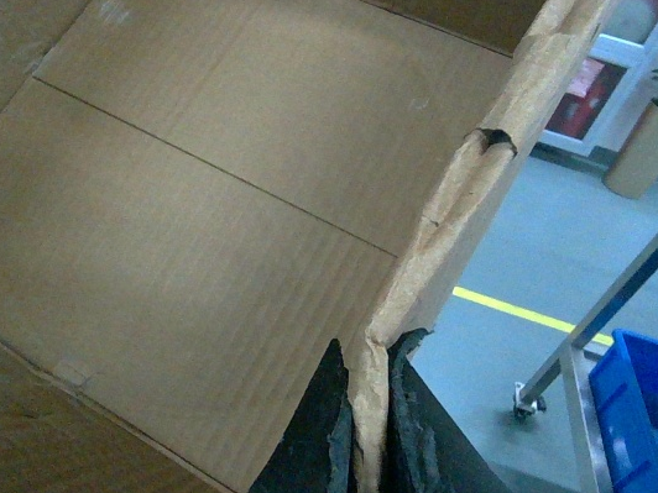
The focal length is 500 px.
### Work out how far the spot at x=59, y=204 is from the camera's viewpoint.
28.6 centimeters.

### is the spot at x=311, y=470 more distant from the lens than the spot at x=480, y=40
No.

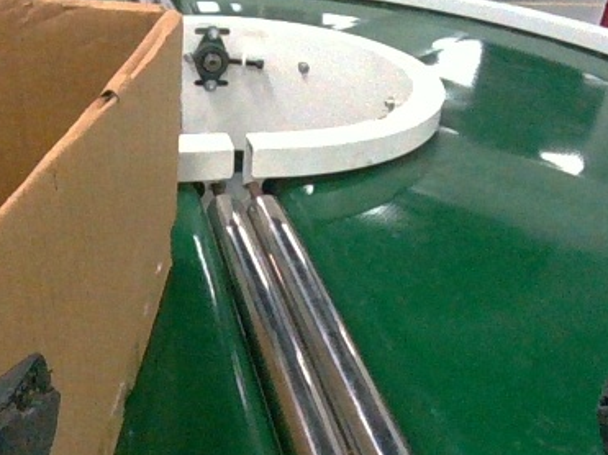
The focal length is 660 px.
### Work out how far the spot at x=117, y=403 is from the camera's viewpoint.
34.8 centimeters.

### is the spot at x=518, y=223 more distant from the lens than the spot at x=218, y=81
No.

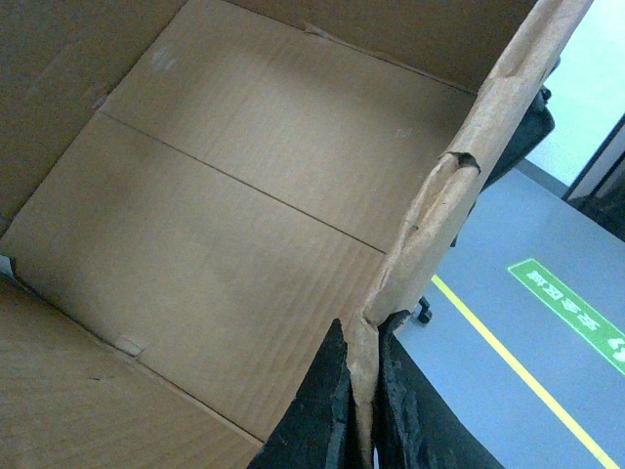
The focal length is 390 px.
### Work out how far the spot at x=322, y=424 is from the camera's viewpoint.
6.7 centimeters.

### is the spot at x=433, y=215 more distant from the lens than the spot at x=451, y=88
No.

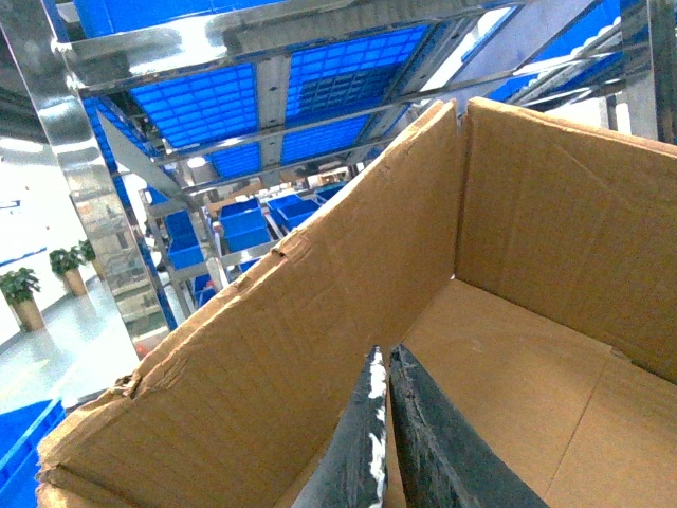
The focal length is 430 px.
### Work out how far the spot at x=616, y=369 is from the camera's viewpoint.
33.6 centimeters.

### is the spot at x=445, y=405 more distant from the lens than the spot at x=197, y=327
No.

